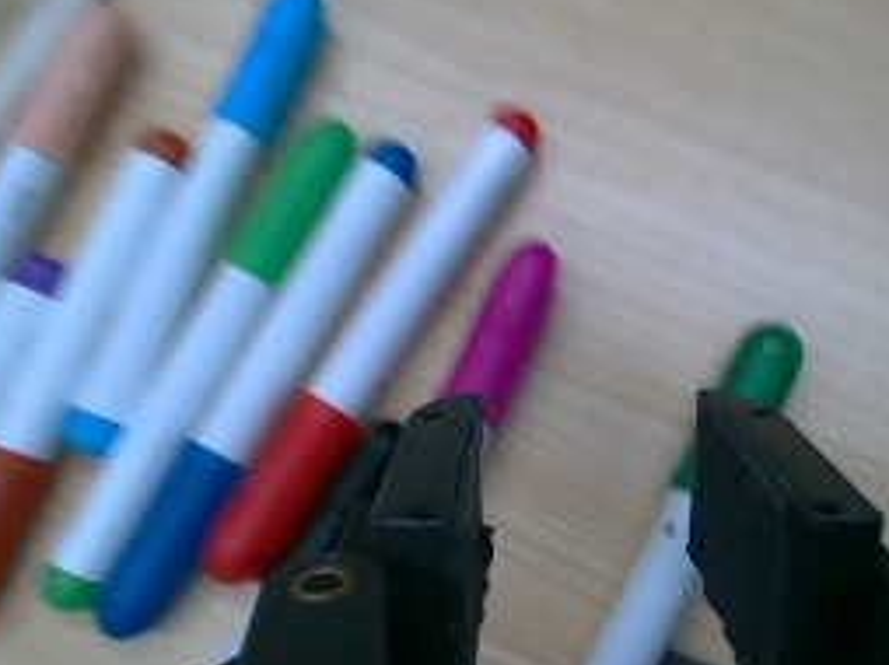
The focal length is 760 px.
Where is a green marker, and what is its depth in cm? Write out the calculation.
Position in the image: (292, 201)
Edges: (54, 605), (336, 125)
Size in the image = √((336 - 54)² + (605 - 125)²) = 557 px
True size ≈ 13.3 cm
Depth = focal length × true size / size in the image = 760 × 13.3 / 557 = 18.1 cm
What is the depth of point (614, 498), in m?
0.187
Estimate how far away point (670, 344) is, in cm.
19.4
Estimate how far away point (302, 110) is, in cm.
21.0
